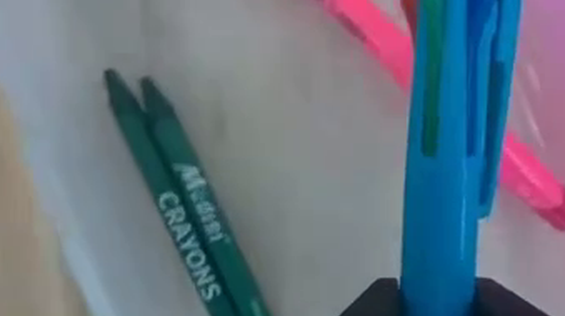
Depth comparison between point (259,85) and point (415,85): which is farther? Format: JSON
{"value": "point (259,85)"}
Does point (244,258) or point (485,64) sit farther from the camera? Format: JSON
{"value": "point (244,258)"}
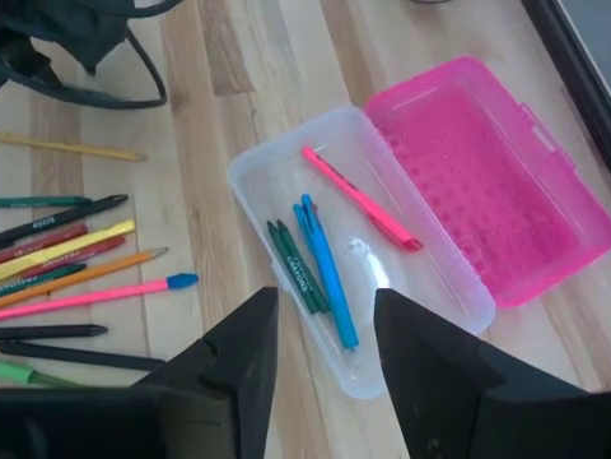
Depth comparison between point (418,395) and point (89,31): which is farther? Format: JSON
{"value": "point (89,31)"}
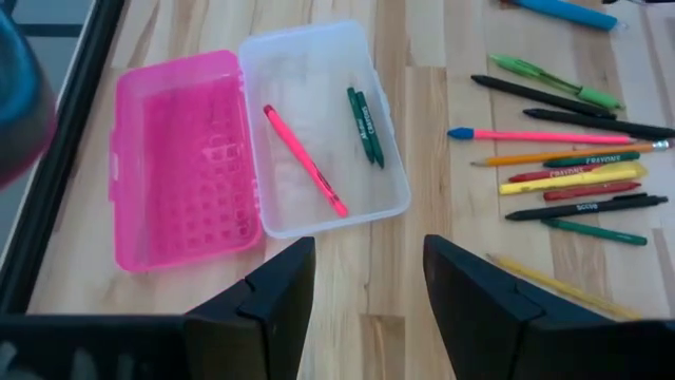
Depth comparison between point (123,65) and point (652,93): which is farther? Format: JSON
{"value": "point (123,65)"}
